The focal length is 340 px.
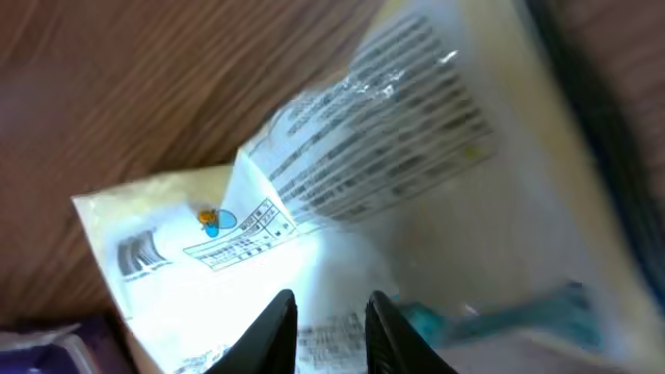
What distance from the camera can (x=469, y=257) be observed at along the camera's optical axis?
5.22 inches

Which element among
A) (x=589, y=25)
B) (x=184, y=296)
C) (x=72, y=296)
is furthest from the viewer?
(x=72, y=296)

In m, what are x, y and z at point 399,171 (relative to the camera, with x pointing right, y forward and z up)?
(0.026, 0.125, 0.005)

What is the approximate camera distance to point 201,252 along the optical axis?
0.136m

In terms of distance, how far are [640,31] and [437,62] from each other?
6.5 centimetres

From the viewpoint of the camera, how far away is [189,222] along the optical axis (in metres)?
0.133

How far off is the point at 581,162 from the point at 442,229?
5.5 cm

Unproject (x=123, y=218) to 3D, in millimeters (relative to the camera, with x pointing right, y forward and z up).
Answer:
(-87, 141, -14)

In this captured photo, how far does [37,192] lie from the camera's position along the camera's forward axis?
0.747ft

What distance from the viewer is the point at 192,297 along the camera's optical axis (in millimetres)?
146

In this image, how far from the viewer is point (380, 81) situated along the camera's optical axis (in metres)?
0.121

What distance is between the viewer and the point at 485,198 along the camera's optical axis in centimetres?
12.8

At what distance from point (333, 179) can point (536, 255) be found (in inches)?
3.30

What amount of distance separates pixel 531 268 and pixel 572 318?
0.090 feet

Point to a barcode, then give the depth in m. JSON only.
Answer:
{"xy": [140, 255], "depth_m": 0.140}

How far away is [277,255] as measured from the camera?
13.8 centimetres

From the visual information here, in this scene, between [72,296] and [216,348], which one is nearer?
[216,348]

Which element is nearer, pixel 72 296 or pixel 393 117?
pixel 393 117
